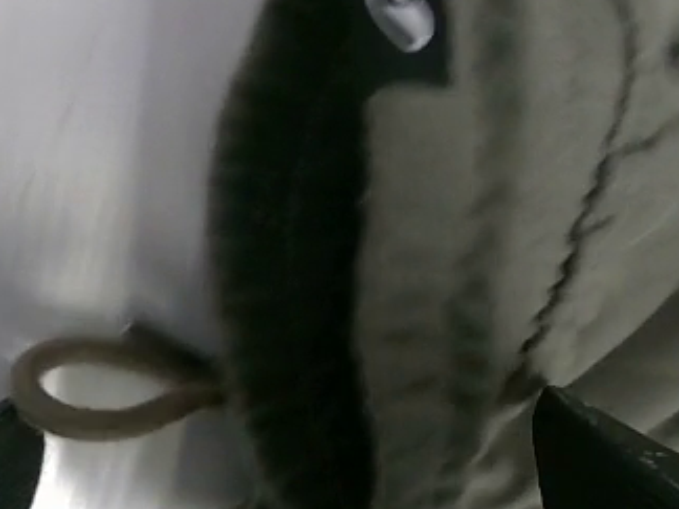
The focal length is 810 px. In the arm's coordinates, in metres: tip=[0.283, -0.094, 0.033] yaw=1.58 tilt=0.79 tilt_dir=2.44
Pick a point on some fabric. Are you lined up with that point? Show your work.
Fabric: at (531, 141)
Going straight down, the gripper lands at: (277, 403)
Offset right in the picture ≈ 0.016 m
Offset up in the picture ≈ 0.051 m
Picture right, in the arm's axes = (cos(yaw), sin(yaw)) = (cos(1.58), sin(1.58)) = (-0.009, 1.000)
Picture up, in the arm's axes = (-sin(yaw), cos(yaw)) = (-1.000, -0.009)
Move = offset right · picture right + offset up · picture up = 0.016 · (-0.009, 1.000) + 0.051 · (-1.000, -0.009) = (-0.051, 0.016) m
Goal = tip + move = (0.283, -0.094) + (-0.051, 0.016) = (0.232, -0.078) m
Distance to move = √((-0.051)² + 0.016²) = 0.053 m
Lined up (within 0.02 m)? 0.053 ≥ 0.02, so no
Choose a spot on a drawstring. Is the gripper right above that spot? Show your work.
Drawstring: at (141, 350)
Going straight down, the gripper lands at: (277, 403)
Offset right in the picture ≈ -0.016 m
Offset up in the picture ≈ 0.006 m
Picture right, in the arm's axes = (cos(yaw), sin(yaw)) = (cos(1.58), sin(1.58)) = (-0.009, 1.000)
Picture up, in the arm's axes = (-sin(yaw), cos(yaw)) = (-1.000, -0.009)
Move = offset right · picture right + offset up · picture up = -0.016 · (-0.009, 1.000) + 0.006 · (-1.000, -0.009) = (-0.006, -0.016) m
Goal = tip + move = (0.283, -0.094) + (-0.006, -0.016) = (0.277, -0.110) m
Distance to move = √((-0.006)² + (-0.016)²) = 0.017 m
Lined up (within 0.02 m)? 0.017 < 0.02, so yes
